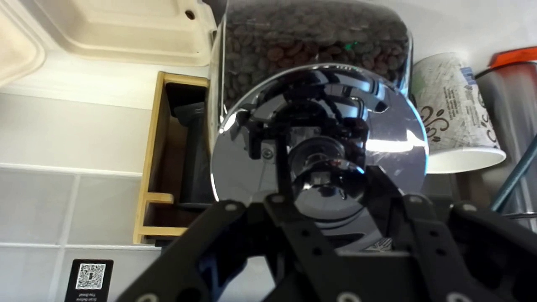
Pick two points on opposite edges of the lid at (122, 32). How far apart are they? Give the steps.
True size ≈ 13.9 cm
Edges: (48, 32), (211, 32)
Apparent size = 211 - 48 = 163 px
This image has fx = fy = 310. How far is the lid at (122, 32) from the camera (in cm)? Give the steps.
Depth = focal length · true size / apparent size = 310 · 13.9 / 163 = 26.4 cm
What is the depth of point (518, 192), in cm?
30.5
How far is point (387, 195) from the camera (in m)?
0.135
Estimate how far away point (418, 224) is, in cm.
10.1
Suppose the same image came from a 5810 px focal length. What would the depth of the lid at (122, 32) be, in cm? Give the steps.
Depth = focal length · true size / apparent size = 5810 · 13.9 / 163 = 495.5 cm
